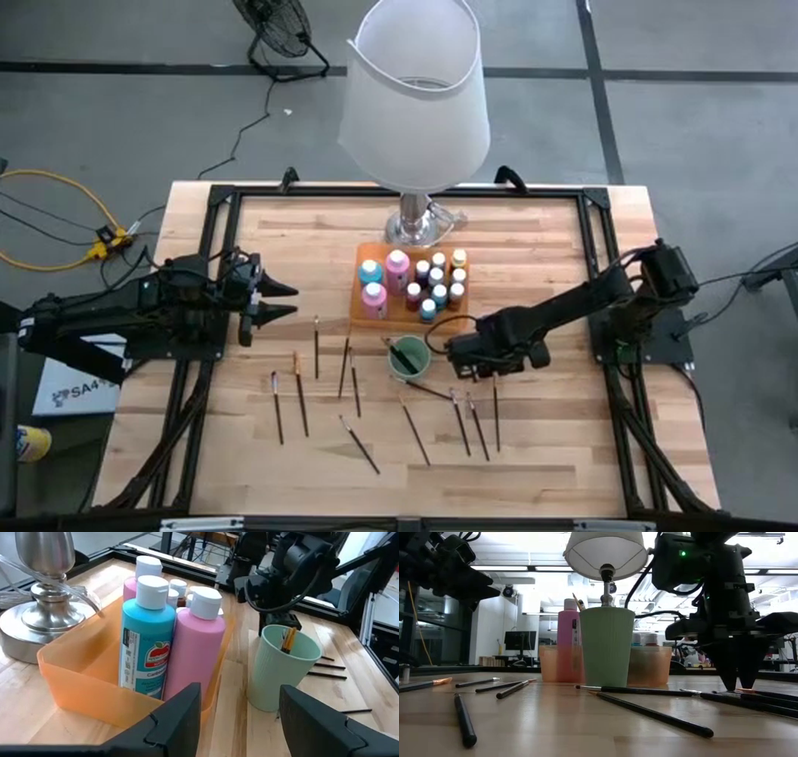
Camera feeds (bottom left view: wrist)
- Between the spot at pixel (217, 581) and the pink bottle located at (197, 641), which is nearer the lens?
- the pink bottle located at (197, 641)
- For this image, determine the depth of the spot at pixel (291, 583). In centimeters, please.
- 36.1 centimeters
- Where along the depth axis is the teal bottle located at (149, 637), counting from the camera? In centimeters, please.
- 23.2 centimeters
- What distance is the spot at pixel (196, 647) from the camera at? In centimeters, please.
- 23.7 centimeters
